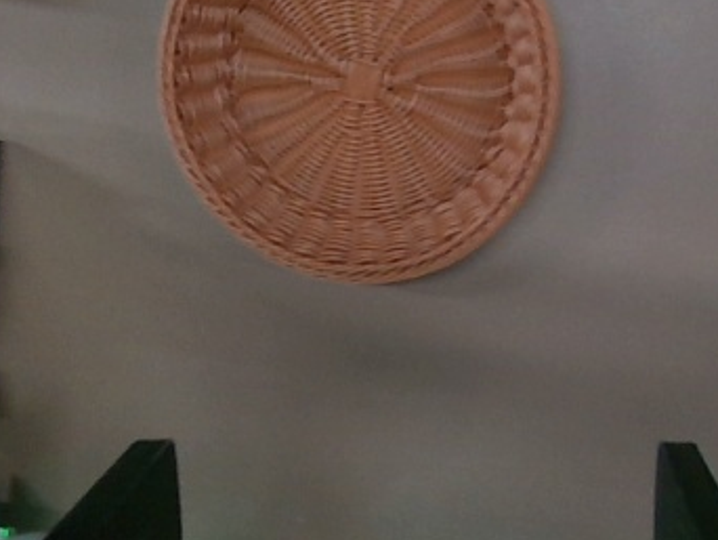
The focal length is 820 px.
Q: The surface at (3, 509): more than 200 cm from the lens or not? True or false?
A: False
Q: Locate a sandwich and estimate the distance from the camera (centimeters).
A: Not visible
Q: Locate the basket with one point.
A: (360, 74)
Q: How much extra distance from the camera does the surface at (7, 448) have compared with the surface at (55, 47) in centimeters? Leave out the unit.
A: 11.1
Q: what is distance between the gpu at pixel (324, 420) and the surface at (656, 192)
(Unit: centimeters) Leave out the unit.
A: No gpu in this image
